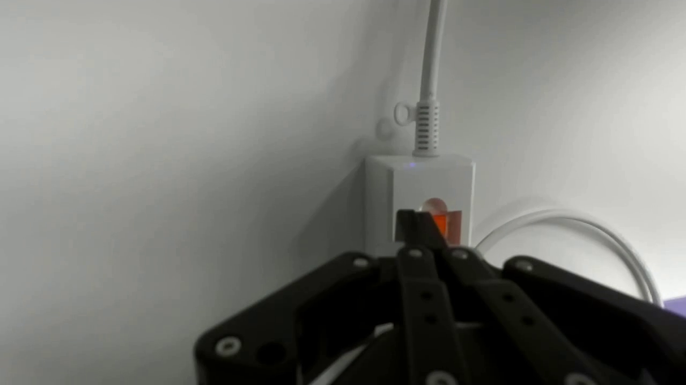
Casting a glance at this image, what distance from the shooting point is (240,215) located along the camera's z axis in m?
0.222

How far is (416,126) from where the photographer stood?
0.701 feet

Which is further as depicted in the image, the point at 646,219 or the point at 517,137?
the point at 646,219

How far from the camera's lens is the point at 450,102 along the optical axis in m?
0.238

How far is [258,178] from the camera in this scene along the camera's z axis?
0.220m

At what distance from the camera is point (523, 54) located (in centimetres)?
24.2

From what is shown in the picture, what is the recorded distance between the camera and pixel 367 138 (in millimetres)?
229

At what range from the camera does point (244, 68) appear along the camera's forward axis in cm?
20.6

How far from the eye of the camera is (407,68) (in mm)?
226

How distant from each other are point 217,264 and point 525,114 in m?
0.210

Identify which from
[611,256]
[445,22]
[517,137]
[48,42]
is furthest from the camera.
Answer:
[611,256]

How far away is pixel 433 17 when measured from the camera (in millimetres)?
213

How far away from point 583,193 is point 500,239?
6.9 centimetres

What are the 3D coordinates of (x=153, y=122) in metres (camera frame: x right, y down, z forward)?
(-0.097, -0.036, 0.202)

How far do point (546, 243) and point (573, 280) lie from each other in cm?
18.2

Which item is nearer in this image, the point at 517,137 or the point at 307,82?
the point at 307,82

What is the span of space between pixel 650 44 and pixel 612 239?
5.35 inches

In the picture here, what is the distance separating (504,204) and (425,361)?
0.693 ft

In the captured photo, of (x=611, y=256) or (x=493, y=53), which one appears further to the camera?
(x=611, y=256)

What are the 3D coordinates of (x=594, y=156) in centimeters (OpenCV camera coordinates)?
(17.3, -2.5, 27.0)

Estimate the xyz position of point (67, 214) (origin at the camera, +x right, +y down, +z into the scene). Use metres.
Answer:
(-0.141, 0.012, 0.202)

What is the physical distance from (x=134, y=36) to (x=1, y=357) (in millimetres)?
183

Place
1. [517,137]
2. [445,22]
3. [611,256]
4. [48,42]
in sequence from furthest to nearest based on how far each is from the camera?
[611,256], [517,137], [445,22], [48,42]
